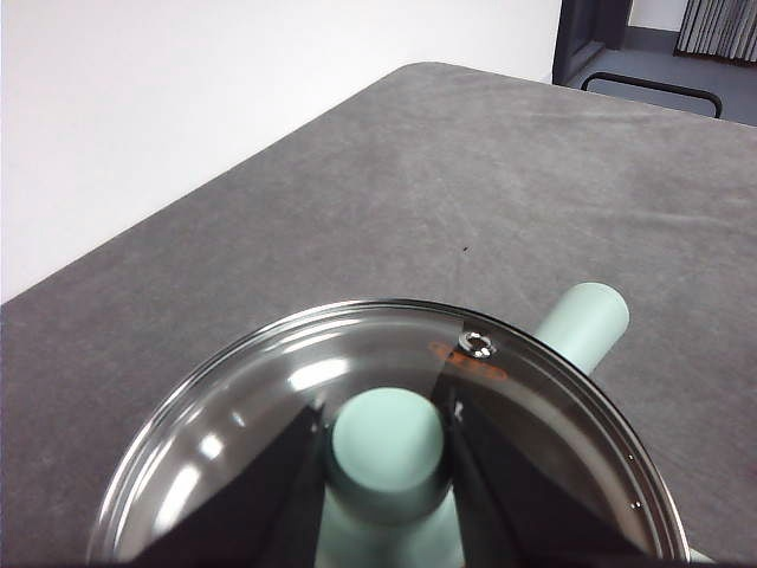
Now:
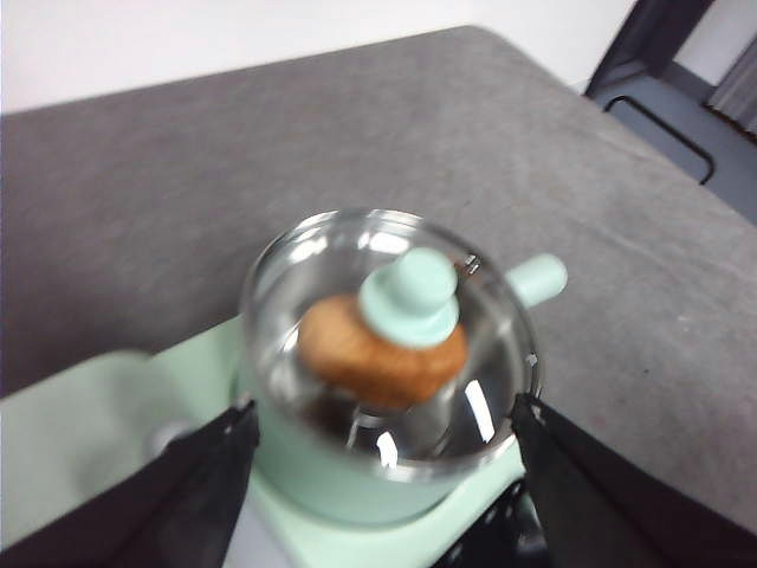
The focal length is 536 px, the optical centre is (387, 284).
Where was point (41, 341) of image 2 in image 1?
out of view
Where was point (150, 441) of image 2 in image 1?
out of view
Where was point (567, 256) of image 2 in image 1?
[610, 262]
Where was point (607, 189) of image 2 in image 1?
[622, 168]
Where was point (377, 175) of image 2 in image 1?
[350, 259]
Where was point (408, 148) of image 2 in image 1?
[376, 214]
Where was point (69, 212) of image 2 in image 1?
out of view
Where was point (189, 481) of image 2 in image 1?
on the gripper
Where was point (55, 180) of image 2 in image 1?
out of view
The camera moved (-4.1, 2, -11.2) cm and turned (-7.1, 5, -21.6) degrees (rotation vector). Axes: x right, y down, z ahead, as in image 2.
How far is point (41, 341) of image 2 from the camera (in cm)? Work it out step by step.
In image 1: out of view, so can't triangulate
Estimated depth ≈ 36.4 cm
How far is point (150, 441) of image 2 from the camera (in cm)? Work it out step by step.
In image 1: out of view, so can't triangulate
Estimated depth ≈ 23.2 cm
